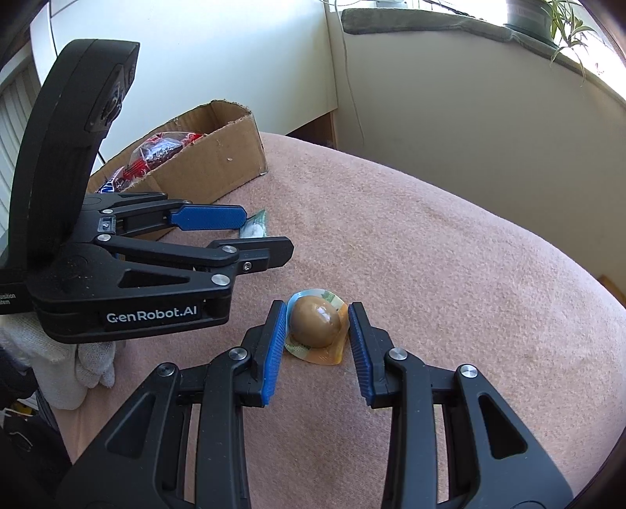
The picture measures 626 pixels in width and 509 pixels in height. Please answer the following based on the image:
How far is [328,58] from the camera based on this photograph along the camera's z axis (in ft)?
1.72

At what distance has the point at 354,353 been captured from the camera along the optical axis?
95 mm

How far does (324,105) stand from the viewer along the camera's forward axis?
2.025ft

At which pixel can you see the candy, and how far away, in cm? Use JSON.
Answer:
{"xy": [254, 227], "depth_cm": 17.7}

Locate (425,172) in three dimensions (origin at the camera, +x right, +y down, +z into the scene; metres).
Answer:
(0.298, -0.201, 0.578)

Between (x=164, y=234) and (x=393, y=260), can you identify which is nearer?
(x=393, y=260)

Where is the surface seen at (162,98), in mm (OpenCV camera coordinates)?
(-269, -263, 304)

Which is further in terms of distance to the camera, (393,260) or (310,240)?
(310,240)

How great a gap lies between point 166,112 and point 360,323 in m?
0.46

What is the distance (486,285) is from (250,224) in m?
0.17

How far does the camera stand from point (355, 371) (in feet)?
0.36

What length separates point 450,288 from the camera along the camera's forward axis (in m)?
0.13

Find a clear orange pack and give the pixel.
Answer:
(316, 328)

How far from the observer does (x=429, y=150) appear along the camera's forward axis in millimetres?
527

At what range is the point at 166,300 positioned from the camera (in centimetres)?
6.8

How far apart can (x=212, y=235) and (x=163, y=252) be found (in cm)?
10.2

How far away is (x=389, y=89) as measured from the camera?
48.6 centimetres

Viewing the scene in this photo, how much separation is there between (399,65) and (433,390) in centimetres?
61.9

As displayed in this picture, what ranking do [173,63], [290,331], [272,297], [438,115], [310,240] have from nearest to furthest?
[290,331], [272,297], [310,240], [173,63], [438,115]
